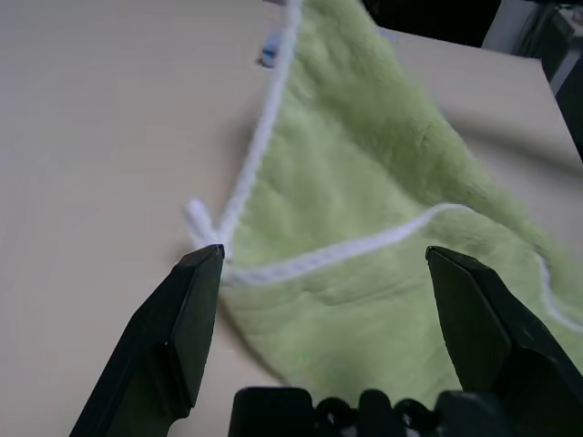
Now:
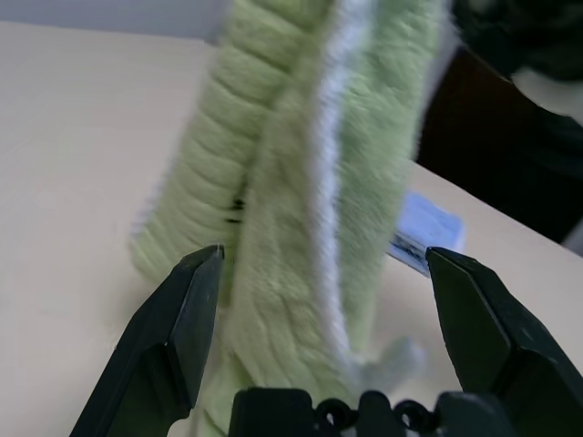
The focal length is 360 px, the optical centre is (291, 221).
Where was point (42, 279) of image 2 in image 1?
[37, 163]
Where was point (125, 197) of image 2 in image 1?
[73, 94]
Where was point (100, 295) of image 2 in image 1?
[99, 160]
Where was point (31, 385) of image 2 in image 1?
[81, 223]
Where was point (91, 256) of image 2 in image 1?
[72, 139]
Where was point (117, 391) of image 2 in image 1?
on the gripper
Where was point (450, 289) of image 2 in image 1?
on the gripper
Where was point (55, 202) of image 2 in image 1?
[5, 112]
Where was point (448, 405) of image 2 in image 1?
on the gripper
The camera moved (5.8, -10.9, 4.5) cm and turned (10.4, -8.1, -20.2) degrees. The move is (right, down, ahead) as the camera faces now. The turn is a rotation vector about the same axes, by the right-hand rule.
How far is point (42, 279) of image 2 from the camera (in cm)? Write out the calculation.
Same point in image 1: (37, 163)
Lens distortion: small
With the camera's turn undone = (37, 163) rotated by (-10.4, 8.1, 20.2) degrees = (132, 163)
Disparity in y = 163 - 279 = -116 px
Pixels from centre = 163 - 221 = -58 px
Depth = (focal length · move down - pixels from centre · move ahead) / disparity = (360 · (-10.9) - (-58) · 4.5) / (-116) = (-3924 - (-261)) / (-116) = -3663 / (-116) = 31.6 cm
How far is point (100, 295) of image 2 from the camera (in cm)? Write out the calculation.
Same point in image 1: (99, 160)
Lens distortion: small
With the camera's turn undone = (99, 160) rotated by (-10.4, 8.1, 20.2) degrees = (182, 178)
Disparity in y = 178 - 295 = -117 px
Pixels from centre = 178 - 221 = -43 px
Depth = (focal length · move down - pixels from centre · move ahead) / disparity = (360 · (-10.9) - (-43) · 4.5) / (-117) = (-3924 - (-193.5)) / (-117) = -3730.5 / (-117) = 31.9 cm
